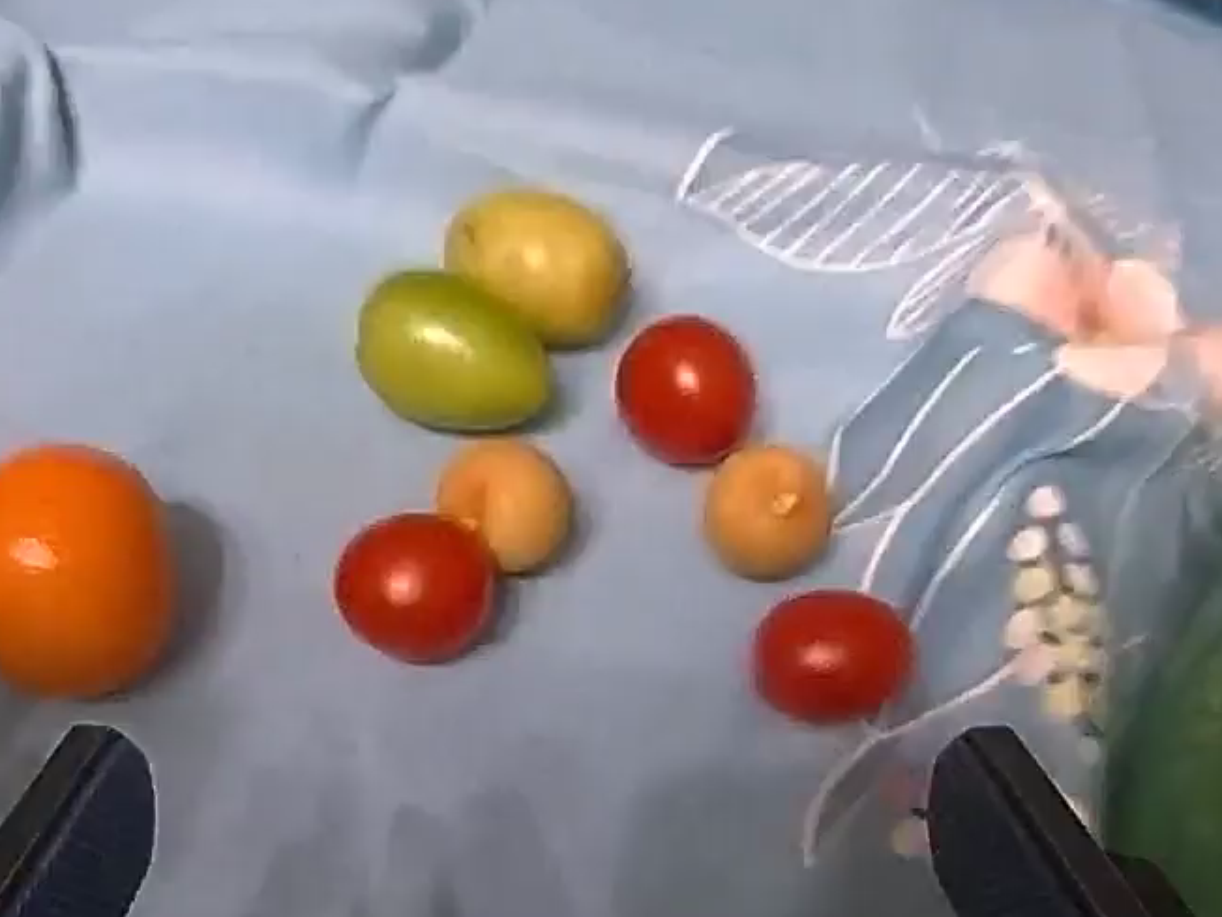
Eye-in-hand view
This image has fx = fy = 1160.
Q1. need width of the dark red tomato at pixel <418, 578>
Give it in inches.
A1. Probably around 1.2 inches.

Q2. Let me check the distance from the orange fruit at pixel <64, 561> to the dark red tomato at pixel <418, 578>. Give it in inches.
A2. Straight line: 2.5 inches.

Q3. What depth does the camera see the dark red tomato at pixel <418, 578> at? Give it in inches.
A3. About 8.2 inches.

